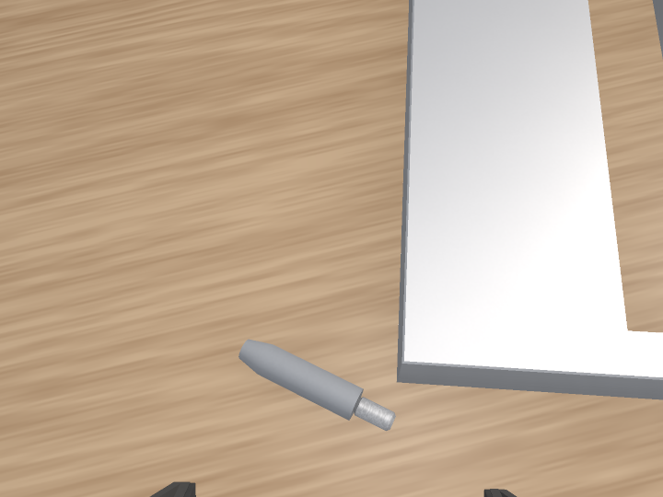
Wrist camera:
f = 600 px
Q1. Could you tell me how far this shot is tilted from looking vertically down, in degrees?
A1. 23

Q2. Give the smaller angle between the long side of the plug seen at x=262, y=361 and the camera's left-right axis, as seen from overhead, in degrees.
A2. 27

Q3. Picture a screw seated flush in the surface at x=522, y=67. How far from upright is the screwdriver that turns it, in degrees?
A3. 0

